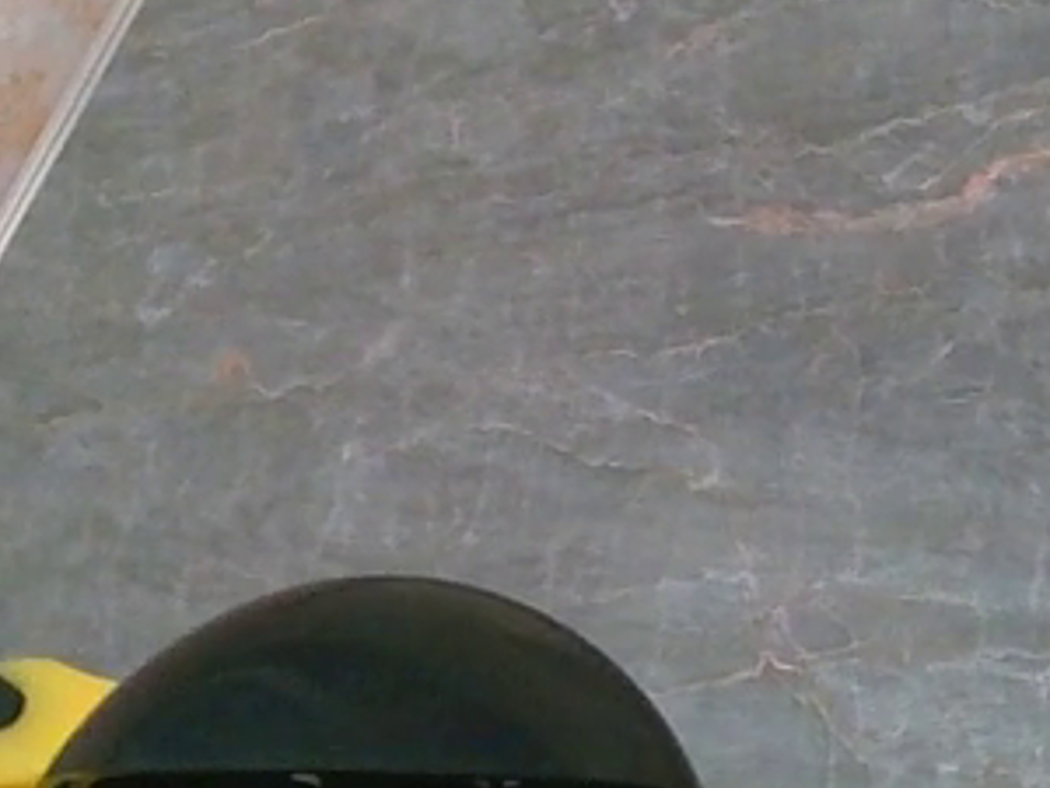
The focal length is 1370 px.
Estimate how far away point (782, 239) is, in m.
0.50
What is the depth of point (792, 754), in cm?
43.2
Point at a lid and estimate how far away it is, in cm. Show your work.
Location: (351, 709)
Opposite edges: (98, 709), (665, 726)
Apparent span = √((665 − 98)² + (726 − 709)²) = 567 px
Actual span ≈ 3.9 cm
Distance = focal length × actual span / apparent span = 1370 × 3.9 / 567 = 9.4 cm
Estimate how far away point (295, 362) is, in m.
0.57
